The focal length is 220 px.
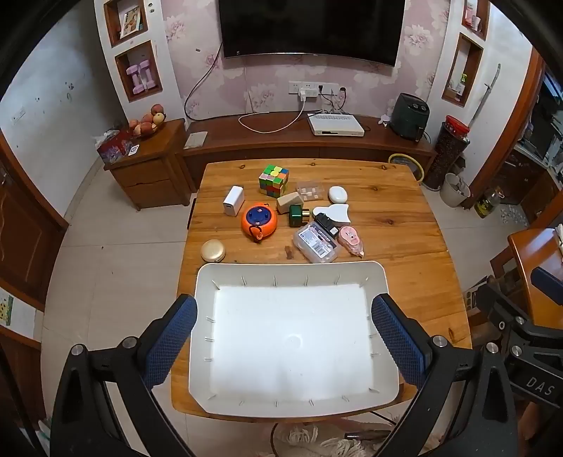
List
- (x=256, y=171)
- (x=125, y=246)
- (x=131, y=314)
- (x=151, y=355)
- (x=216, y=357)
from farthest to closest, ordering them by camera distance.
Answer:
(x=125, y=246), (x=131, y=314), (x=256, y=171), (x=216, y=357), (x=151, y=355)

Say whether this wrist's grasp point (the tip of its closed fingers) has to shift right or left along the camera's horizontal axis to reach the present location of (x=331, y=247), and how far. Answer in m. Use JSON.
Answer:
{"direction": "right", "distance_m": 0.099}

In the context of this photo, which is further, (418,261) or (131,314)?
(131,314)

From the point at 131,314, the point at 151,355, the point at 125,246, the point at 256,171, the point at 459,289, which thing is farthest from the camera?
the point at 125,246

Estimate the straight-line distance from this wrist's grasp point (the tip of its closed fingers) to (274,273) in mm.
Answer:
293

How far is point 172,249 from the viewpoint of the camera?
4.043 feet

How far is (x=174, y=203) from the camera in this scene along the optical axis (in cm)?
141.3

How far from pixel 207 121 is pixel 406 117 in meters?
1.383

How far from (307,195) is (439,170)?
1.417 meters

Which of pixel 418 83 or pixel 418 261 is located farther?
pixel 418 83

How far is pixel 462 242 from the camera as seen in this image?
3.965 feet

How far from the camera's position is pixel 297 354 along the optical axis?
37.2 centimetres

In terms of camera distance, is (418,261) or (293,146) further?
(293,146)

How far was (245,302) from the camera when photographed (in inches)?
16.82

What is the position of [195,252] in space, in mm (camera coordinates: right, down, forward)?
(-208, 42, 489)

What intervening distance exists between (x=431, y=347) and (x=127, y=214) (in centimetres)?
185.3

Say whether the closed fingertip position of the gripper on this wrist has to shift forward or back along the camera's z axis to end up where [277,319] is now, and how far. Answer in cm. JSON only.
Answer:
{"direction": "forward", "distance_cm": 27.9}

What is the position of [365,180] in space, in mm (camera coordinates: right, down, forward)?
(252, -166, 608)

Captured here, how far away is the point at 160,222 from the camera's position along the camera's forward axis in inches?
52.71

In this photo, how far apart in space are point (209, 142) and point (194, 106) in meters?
0.394

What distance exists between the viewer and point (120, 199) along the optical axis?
1479 mm

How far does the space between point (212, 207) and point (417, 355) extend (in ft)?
1.843

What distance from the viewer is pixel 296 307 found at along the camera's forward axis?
423 mm

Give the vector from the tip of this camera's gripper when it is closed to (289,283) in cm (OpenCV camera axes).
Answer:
(1.6, 6.7, 31.7)

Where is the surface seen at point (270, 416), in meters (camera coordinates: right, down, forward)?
(-0.017, 0.262, 0.232)

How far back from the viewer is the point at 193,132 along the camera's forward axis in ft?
4.219
